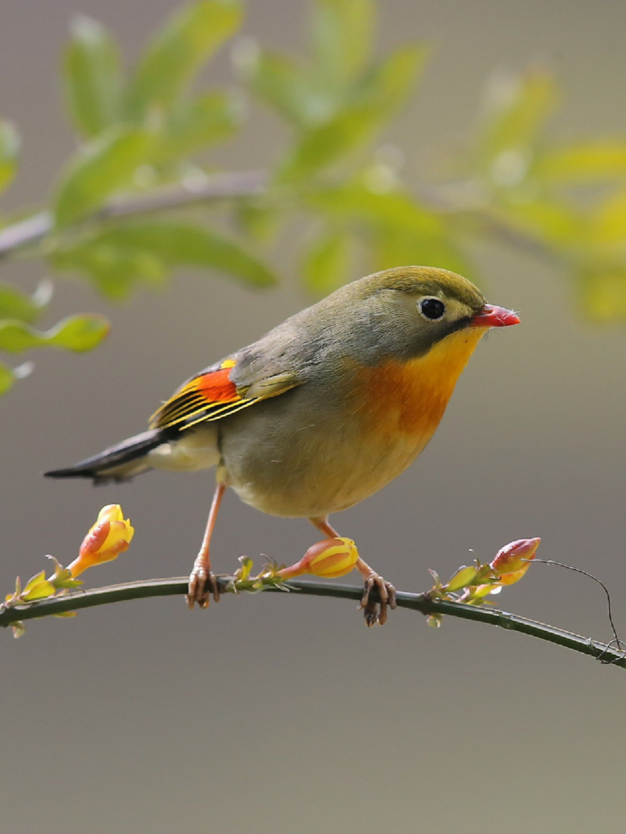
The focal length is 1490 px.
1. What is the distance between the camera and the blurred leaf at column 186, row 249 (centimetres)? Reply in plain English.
The estimated depth of the blurred leaf at column 186, row 249 from the camera is 41.6 cm.
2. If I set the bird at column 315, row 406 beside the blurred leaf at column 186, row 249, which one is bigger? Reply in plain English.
Out of the bird at column 315, row 406 and the blurred leaf at column 186, row 249, the one that is bigger in person is the bird.
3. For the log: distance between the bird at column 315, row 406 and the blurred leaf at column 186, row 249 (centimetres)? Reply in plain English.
The real-world distance between the bird at column 315, row 406 and the blurred leaf at column 186, row 249 is approximately 6.1 cm.
